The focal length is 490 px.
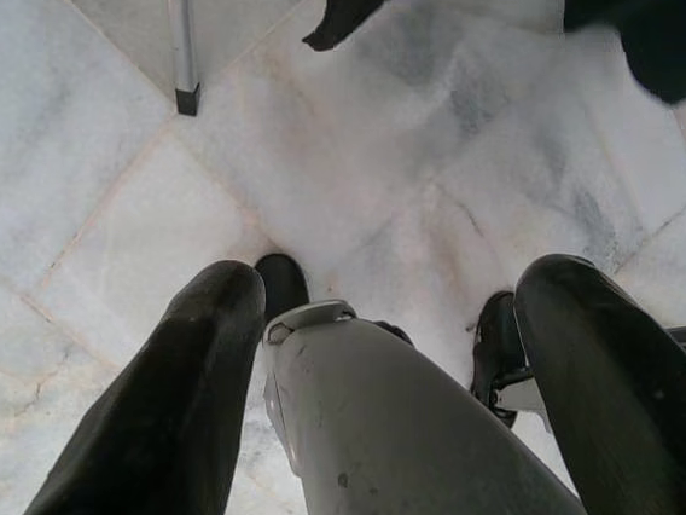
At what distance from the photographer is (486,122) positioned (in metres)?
0.649

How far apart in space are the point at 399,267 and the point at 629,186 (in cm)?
35.2

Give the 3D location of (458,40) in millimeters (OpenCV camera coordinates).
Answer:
(150, -282, 636)

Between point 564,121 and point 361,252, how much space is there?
0.331 m

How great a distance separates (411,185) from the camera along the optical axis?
64.2 centimetres

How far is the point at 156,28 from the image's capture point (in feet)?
1.924

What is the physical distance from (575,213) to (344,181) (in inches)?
12.82

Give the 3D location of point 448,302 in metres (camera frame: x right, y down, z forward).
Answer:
(0.143, 0.061, 0.660)

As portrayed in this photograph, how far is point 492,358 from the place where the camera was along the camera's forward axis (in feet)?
2.050

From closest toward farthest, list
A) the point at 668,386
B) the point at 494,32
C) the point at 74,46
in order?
the point at 668,386
the point at 74,46
the point at 494,32

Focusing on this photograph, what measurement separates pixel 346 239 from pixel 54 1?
433mm

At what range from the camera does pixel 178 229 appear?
60.8cm

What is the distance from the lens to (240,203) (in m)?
0.615

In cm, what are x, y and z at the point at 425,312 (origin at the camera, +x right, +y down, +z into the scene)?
(11.1, 7.3, 65.7)

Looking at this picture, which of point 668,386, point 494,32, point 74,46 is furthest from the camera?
point 494,32

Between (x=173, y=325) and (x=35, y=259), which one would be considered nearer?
(x=173, y=325)

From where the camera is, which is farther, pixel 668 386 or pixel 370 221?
pixel 370 221

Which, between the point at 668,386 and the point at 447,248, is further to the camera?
the point at 447,248

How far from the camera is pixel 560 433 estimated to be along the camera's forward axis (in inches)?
3.44

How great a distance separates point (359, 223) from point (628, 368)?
0.574 meters

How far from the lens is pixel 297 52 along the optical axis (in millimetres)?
610

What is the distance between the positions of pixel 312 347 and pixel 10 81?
56.2 centimetres

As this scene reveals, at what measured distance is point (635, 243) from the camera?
0.692 meters
